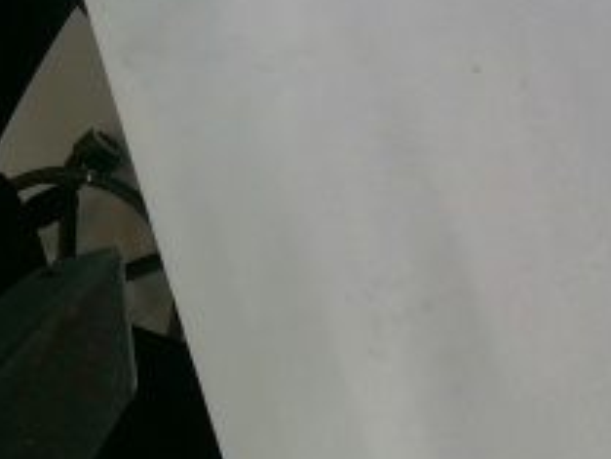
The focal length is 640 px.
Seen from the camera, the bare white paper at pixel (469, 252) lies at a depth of 21.3 cm.
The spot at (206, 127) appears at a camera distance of 23.1 cm.
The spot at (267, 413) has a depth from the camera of 22.5 cm.
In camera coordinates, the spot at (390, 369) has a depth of 21.8 cm.
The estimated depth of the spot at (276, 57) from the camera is 22.7 cm.
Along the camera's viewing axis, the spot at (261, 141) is 22.7 cm out.
